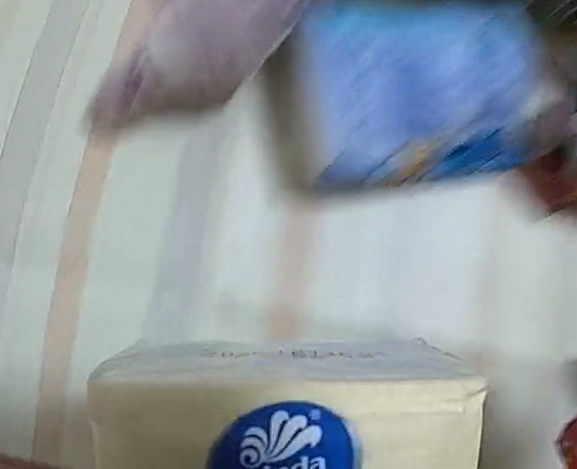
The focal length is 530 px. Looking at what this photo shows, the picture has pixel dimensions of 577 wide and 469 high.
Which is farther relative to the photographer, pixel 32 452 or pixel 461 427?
pixel 32 452

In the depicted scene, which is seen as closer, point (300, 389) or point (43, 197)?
point (300, 389)

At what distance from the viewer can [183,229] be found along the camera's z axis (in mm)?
174

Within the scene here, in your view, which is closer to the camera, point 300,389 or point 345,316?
point 300,389

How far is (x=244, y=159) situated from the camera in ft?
0.595

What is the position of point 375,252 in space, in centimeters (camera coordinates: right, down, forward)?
(3.0, 0.6, 18.0)

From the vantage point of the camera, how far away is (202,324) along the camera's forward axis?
167mm

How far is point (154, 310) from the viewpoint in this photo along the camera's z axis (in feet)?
0.546

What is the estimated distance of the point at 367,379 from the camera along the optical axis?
2.83 inches

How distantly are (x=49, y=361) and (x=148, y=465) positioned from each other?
10.9 cm

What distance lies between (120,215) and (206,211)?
0.096 feet

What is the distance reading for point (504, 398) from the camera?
0.571ft

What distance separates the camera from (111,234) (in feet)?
0.556

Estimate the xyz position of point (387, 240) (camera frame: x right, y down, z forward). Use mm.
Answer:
(34, 1, 182)

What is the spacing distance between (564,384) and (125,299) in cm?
16.6

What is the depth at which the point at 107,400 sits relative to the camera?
7.1 cm

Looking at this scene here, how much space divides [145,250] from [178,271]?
13 millimetres

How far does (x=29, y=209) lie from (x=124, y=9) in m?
0.087

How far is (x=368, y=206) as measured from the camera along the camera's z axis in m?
0.183

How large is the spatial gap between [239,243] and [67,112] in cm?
8.0

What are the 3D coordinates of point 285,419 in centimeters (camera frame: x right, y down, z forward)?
(0.0, 2.5, 6.8)
